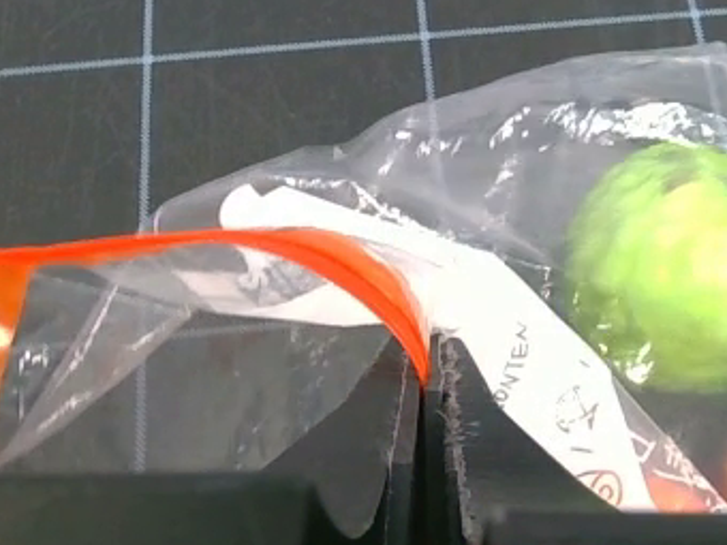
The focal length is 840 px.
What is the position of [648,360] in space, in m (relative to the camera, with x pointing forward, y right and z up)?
(0.249, 0.087, -0.027)

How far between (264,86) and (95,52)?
6.6 cm

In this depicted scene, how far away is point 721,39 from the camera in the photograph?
11.99 inches

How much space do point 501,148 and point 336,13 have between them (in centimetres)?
8.8

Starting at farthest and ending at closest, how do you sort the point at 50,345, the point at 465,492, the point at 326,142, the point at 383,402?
the point at 326,142
the point at 50,345
the point at 383,402
the point at 465,492

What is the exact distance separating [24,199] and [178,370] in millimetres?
86

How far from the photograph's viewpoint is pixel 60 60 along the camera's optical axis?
0.323m

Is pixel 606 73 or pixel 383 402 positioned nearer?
pixel 383 402

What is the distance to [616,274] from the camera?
9.75 inches

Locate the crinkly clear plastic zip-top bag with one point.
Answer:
(182, 372)

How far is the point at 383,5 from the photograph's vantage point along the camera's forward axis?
0.321 metres

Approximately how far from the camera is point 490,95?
29.8 cm

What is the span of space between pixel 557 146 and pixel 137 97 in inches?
6.05

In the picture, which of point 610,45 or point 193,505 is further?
point 610,45

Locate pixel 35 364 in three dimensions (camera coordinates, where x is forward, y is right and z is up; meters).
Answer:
(0.278, -0.104, -0.029)

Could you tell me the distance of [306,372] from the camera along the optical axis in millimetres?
276

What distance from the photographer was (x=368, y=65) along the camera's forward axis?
1.025ft

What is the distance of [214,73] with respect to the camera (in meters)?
0.316
